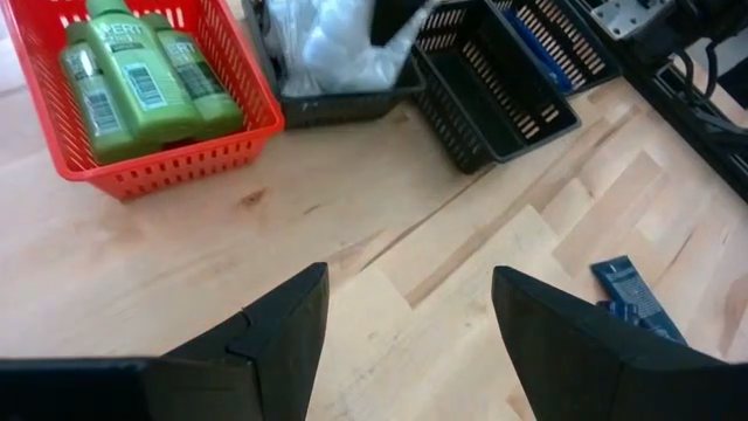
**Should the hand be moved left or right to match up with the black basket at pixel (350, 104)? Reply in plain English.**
Left, I think.

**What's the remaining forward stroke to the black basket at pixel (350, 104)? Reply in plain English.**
The black basket at pixel (350, 104) is 19 cm ahead.

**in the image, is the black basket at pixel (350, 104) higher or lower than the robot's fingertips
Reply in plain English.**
The black basket at pixel (350, 104) is higher in the image.

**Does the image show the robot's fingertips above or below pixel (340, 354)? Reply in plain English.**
The robot's fingertips appear above pixel (340, 354) in the image.

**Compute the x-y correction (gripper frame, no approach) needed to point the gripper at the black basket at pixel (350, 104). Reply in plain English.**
Aligning the claw with the black basket at pixel (350, 104) in the gripper's own frame takes 3 cm to the left and 4 cm up.

